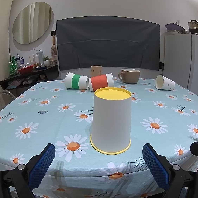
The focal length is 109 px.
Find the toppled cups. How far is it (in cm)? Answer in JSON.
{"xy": [99, 82], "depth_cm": 38.6}
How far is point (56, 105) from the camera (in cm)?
32.1
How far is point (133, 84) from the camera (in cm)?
51.6
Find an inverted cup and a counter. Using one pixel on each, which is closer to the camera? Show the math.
Inverted cup: pixel (111, 122), depth ≈ 14.3 cm
Counter: pixel (10, 126), depth ≈ 22.4 cm
Compare the depths: 14.3 < 22.4
Answer: inverted cup
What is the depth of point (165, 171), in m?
0.061
